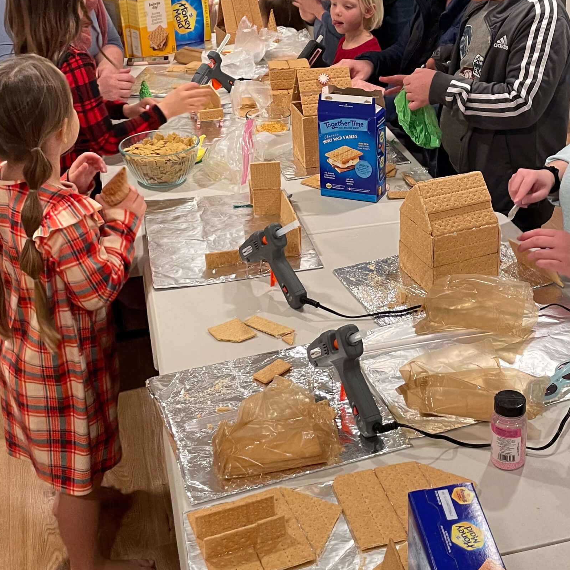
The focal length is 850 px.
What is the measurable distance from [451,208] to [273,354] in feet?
1.62

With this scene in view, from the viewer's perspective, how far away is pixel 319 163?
2.37 metres

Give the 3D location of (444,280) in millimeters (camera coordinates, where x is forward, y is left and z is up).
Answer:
(1745, -332, 10)

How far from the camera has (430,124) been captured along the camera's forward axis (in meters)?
2.78

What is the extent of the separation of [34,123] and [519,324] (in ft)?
3.40

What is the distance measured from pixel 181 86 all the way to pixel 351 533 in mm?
1889

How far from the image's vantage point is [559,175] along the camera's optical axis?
2.10m

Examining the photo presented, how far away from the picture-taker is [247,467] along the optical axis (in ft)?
4.42

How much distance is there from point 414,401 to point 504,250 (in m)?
0.67

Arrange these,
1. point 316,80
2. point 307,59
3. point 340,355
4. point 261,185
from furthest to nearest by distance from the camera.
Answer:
point 307,59
point 316,80
point 261,185
point 340,355

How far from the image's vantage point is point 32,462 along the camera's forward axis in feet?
6.32

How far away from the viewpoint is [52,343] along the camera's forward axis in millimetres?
1753

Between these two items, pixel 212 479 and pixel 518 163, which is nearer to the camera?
pixel 212 479

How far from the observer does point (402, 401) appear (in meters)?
1.49

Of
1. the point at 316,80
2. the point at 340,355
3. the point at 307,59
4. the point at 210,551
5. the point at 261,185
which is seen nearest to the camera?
the point at 210,551

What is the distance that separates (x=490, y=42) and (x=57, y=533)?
1861mm

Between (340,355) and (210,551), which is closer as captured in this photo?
(210,551)

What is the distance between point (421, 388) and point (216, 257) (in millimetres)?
697

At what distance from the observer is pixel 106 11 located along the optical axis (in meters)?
3.65

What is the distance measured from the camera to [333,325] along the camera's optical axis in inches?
69.1

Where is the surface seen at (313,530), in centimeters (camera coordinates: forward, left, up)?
(123, -4, -36)

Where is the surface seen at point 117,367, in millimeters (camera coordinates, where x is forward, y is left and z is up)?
(2062, 402, -201)

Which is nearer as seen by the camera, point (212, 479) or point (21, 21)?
point (212, 479)
